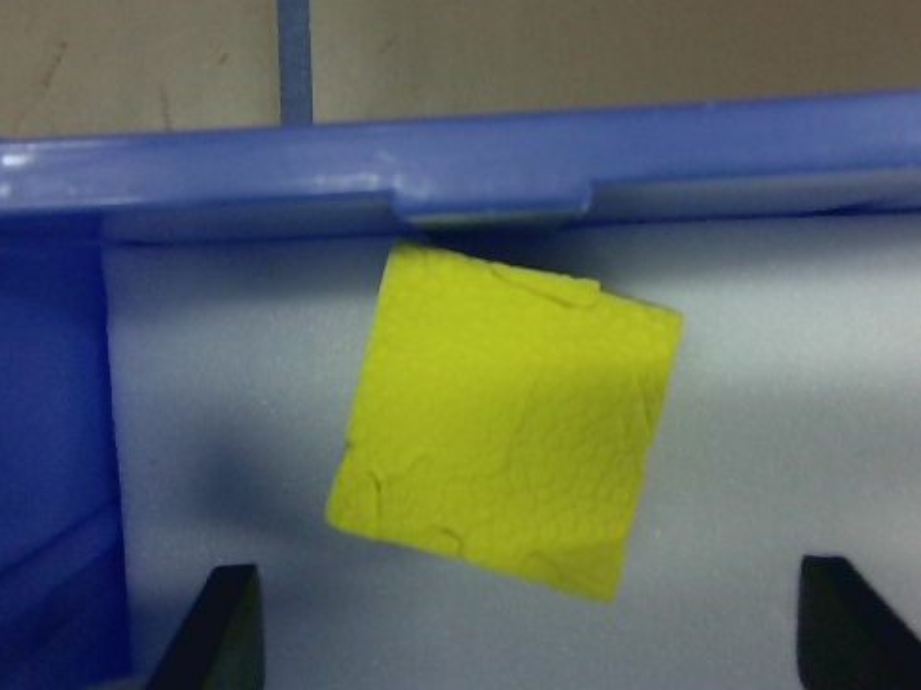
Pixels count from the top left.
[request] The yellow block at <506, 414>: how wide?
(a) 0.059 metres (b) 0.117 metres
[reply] a
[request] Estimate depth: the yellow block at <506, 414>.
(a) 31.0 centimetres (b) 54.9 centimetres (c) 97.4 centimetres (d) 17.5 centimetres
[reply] d
